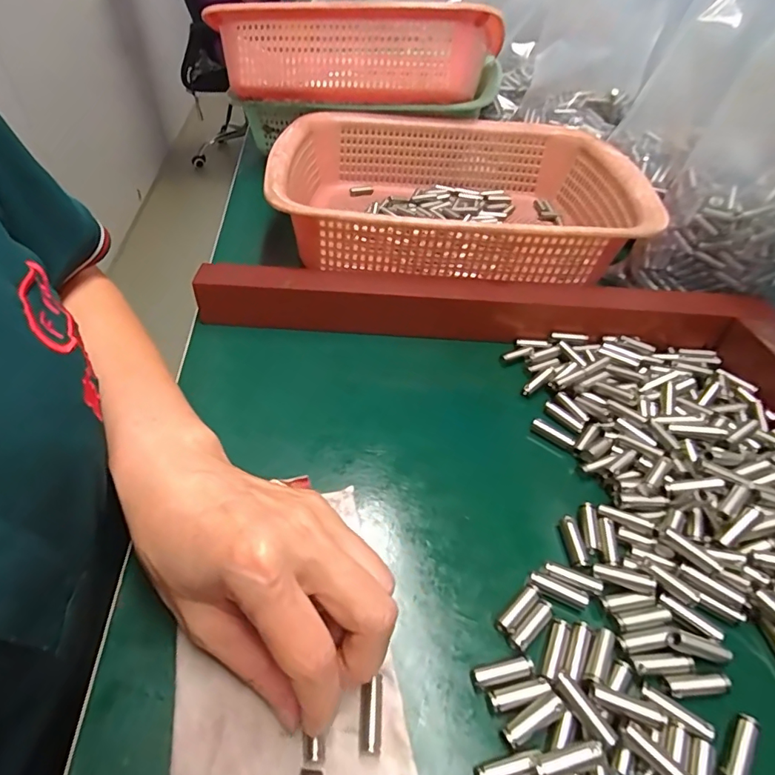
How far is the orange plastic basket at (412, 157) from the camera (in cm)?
42.2
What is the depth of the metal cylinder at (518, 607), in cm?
21.2
